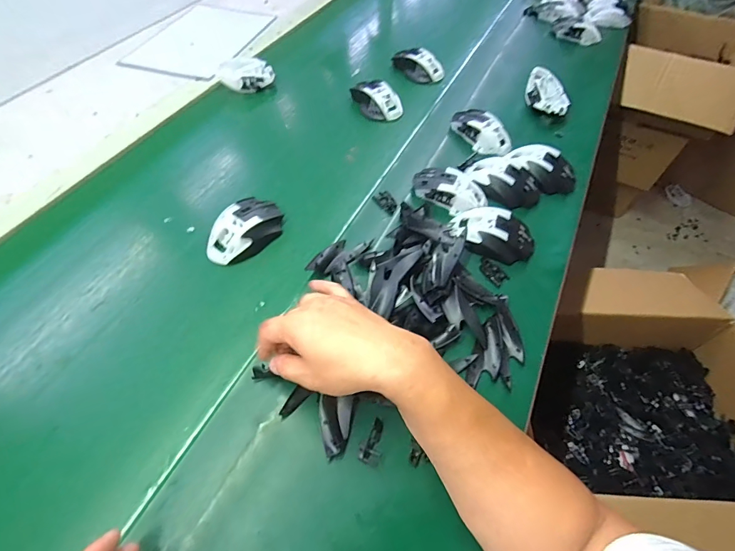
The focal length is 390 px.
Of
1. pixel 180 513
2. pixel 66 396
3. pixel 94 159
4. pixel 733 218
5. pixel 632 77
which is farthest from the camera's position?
pixel 733 218

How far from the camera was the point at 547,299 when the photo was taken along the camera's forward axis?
51.2 cm

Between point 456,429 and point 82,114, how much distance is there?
2.552 feet

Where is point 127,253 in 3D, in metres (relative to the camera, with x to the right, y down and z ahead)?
(-0.321, -0.030, 0.520)

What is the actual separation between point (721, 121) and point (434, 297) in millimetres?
1081

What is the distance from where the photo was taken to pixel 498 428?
13.20 inches

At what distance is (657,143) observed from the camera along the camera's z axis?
1.236m

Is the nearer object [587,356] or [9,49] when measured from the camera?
[9,49]

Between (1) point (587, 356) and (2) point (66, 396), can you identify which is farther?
(1) point (587, 356)

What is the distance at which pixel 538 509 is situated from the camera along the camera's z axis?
30.4cm

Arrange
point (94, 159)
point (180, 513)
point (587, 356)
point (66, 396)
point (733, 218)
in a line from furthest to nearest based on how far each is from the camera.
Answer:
point (733, 218), point (587, 356), point (94, 159), point (66, 396), point (180, 513)

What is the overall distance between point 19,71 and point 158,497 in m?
0.763

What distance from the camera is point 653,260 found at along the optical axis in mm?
1399

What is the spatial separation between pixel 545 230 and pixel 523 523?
415 millimetres

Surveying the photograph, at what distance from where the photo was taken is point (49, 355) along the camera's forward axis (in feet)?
1.458

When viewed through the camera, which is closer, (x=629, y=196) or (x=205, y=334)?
(x=205, y=334)

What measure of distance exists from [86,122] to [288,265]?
1.526 feet

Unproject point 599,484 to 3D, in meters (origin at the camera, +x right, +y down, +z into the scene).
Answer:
(0.459, 0.413, 0.771)

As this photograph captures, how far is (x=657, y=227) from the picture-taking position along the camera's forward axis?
151.0 cm

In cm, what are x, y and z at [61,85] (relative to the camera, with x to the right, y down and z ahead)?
(-56.0, -34.7, 71.1)

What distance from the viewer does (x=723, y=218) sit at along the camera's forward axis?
150.1 cm

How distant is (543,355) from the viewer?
0.465 meters

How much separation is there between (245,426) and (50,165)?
526 mm
